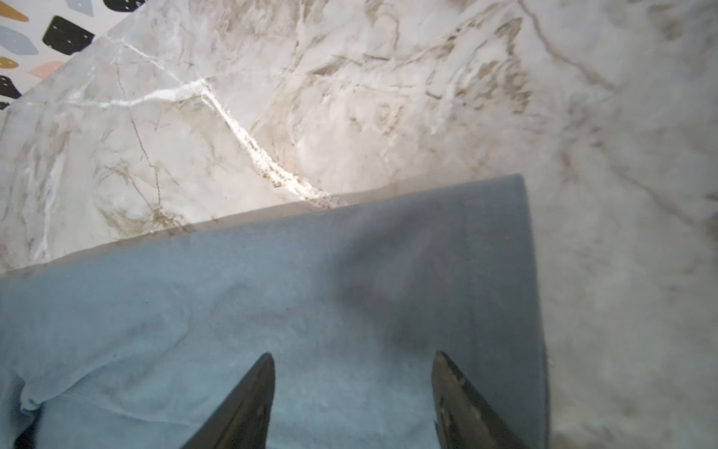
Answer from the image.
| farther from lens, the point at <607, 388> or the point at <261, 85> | the point at <261, 85> |
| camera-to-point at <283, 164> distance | 15.7 centimetres |
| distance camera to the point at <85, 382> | 19.0 centimetres |
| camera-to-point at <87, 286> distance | 20.2 centimetres |
